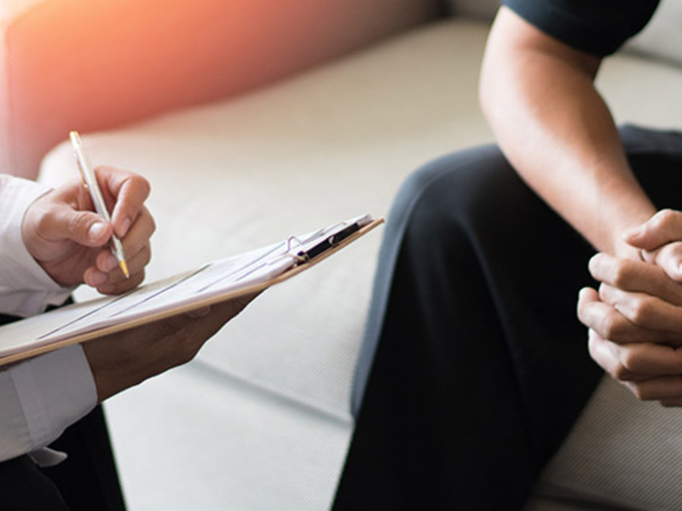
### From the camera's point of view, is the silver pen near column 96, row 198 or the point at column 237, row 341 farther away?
point at column 237, row 341

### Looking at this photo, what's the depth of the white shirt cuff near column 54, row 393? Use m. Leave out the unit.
1.20

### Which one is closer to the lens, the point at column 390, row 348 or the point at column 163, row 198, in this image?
point at column 390, row 348

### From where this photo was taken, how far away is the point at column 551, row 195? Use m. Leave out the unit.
1.44

